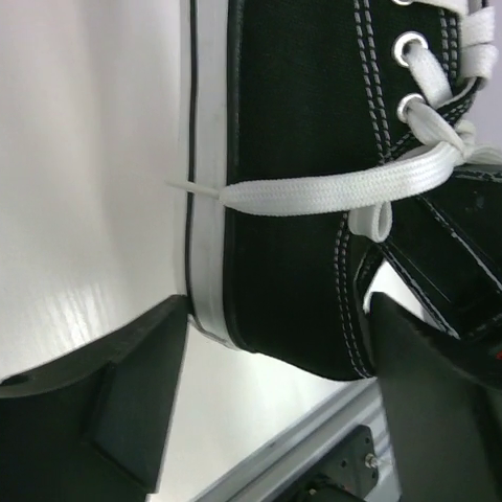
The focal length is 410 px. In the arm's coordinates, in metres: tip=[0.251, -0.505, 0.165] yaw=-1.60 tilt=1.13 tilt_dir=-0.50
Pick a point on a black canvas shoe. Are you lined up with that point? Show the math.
Black canvas shoe: pixel (314, 93)
Spot straight below the gripper: (276, 304)
Error right in the picture: about -0.013 m (measured in the arm's xy plane; from this camera angle, the point appears right of the landing spot)
Error up in the picture: about 0.065 m
Picture right, in the arm's axes = (cos(yaw), sin(yaw)) = (cos(-1.60), sin(-1.60)) = (-0.029, -1.000)
Picture up, in the arm's axes = (-sin(yaw), cos(yaw)) = (1.000, -0.029)
Move = error right * picture right + error up * picture up = -0.013 * (-0.029, -1.000) + 0.065 * (1.000, -0.029) = (0.065, 0.011) m
New position = tip + move = (0.251, -0.505) + (0.065, 0.011) = (0.316, -0.494) m
Distance to move = sqrt(0.065^2 + 0.011^2) = 0.066 m
Lined up (within 0.02 m)? 0.066 >= 0.02, so no
